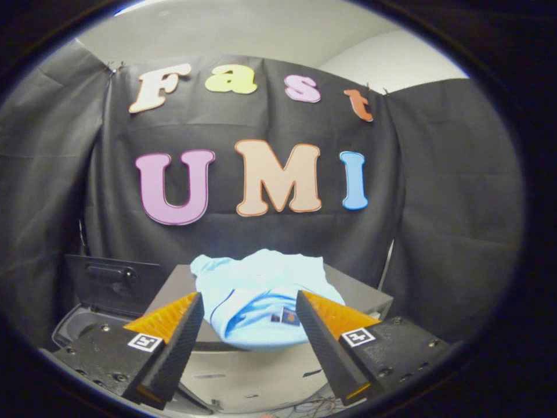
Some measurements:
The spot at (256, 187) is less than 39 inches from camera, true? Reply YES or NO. YES.
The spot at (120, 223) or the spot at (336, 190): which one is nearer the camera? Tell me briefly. The closer one is the spot at (120, 223).
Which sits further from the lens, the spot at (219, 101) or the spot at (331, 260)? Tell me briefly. The spot at (331, 260) is further.
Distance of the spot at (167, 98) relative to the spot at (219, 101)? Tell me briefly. Around 9.6 inches.
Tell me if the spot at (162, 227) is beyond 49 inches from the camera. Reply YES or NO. NO.
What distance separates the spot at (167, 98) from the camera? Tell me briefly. The camera is 24.0 inches from the spot at (167, 98).
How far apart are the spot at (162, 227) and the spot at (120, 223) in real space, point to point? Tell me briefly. It comes to 7.6 inches.
